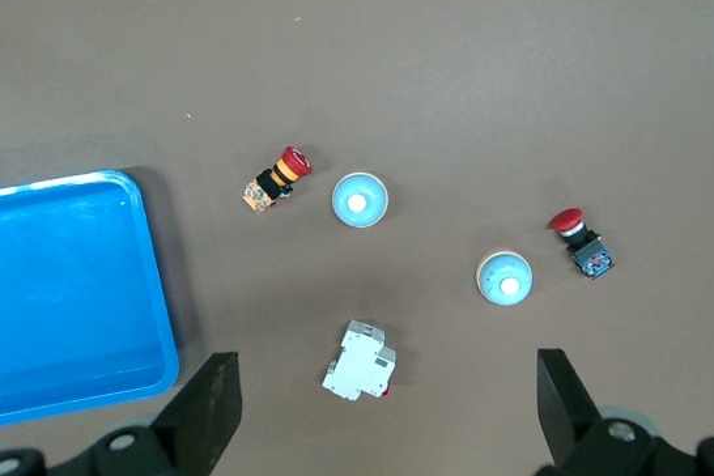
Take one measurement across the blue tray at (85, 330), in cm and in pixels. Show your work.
True size ≈ 26.3 cm
Opposite edges: (49, 181), (92, 407)
Apparent size = √((92 − 49)² + (407 − 181)²) = 230 px
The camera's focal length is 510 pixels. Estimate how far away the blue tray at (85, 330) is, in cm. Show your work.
Depth = focal length × true size ÷ apparent size = 510 × 26.3 ÷ 230 = 58.3 cm
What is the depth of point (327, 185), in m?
0.590
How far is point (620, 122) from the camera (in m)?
0.591
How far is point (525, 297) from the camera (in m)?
0.606
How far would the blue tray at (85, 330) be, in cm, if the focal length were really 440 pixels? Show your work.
Depth = focal length × true size ÷ apparent size = 440 × 26.3 ÷ 230 = 50.3 cm
